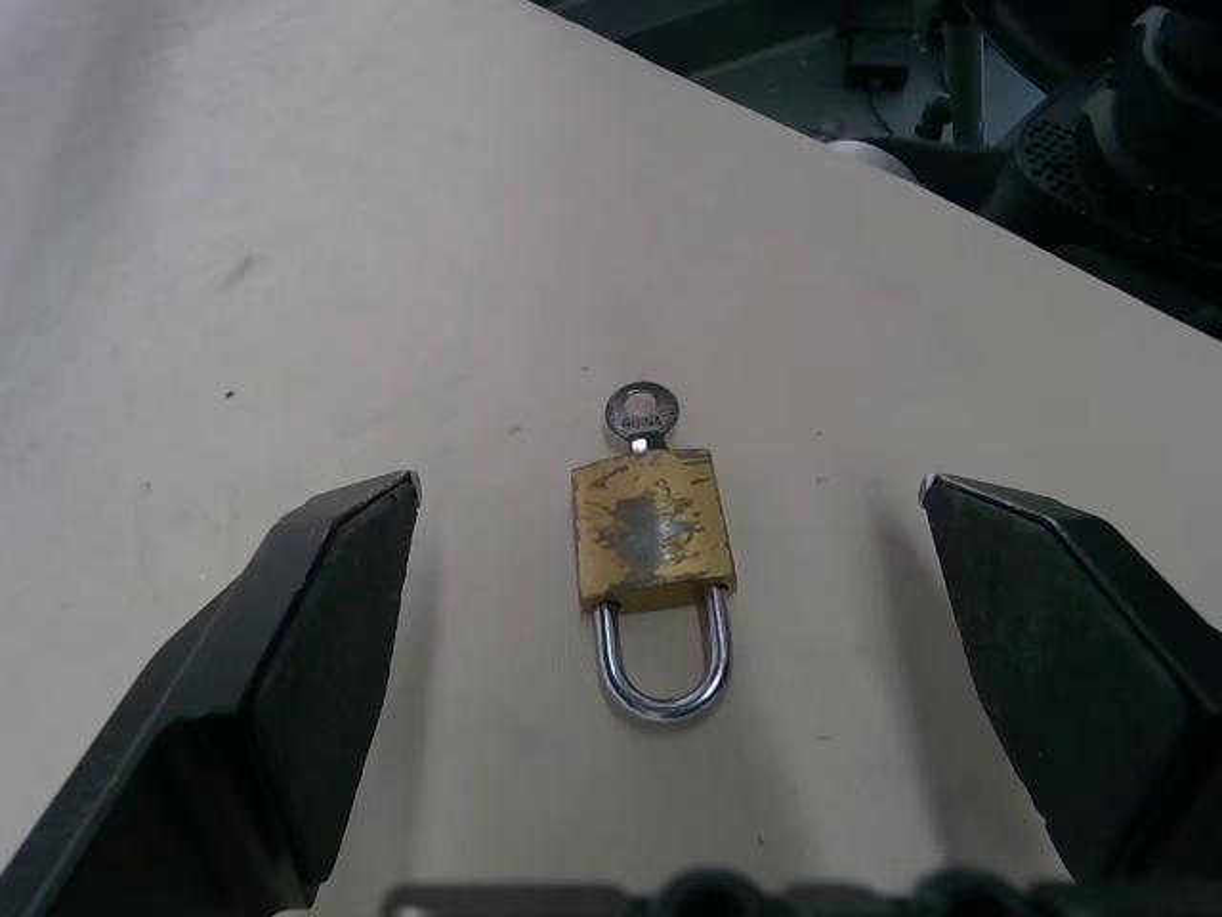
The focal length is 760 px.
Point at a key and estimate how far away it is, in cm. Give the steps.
Position in the image: (642, 409)
Edges: (606, 417), (676, 417)
Span in the image = 676 − 606 = 70 px
True span ≈ 1.2 cm
Distance from the camera = focal length × true span / span in the image = 760 × 1.2 / 70 = 13.0 cm
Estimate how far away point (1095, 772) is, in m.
0.068
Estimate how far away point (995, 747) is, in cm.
9.5
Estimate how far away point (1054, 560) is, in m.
0.075
